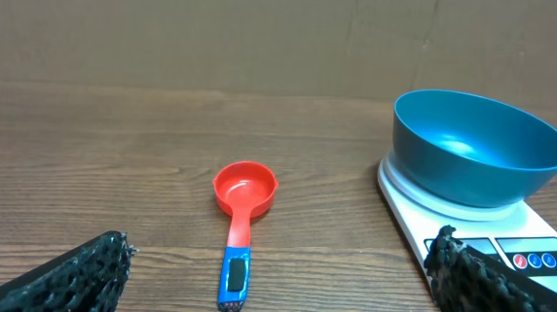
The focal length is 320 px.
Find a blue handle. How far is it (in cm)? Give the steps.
Location: (236, 266)
Opposite edges: (220, 277), (248, 280)
Apparent span = √((248 − 220)² + (280 − 277)²) = 28 px
Physical span ≈ 2.3 cm
Distance = focal length × physical span / apparent span = 320 × 2.3 / 28 = 26.3 cm
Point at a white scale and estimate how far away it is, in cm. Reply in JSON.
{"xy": [506, 230], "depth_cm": 30.8}
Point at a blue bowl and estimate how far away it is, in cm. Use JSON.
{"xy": [480, 152], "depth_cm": 38.8}
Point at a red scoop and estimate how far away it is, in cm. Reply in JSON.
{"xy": [244, 182], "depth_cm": 35.9}
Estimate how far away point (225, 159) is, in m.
0.415
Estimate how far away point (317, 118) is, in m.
0.539
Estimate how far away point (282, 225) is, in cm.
32.3
